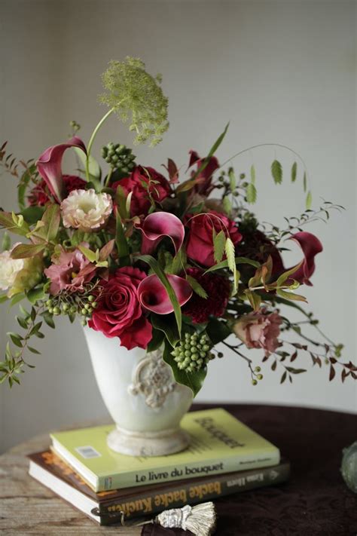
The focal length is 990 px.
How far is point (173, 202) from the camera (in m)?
1.129
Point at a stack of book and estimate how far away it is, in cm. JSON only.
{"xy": [157, 476], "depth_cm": 111.7}
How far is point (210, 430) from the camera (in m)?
1.251
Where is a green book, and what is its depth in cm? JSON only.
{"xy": [190, 463], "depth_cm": 113.6}
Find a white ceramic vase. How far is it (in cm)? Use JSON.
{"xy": [138, 398], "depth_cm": 112.8}
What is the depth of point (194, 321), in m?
1.050
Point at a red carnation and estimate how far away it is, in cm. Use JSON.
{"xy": [44, 193], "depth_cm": 111.6}
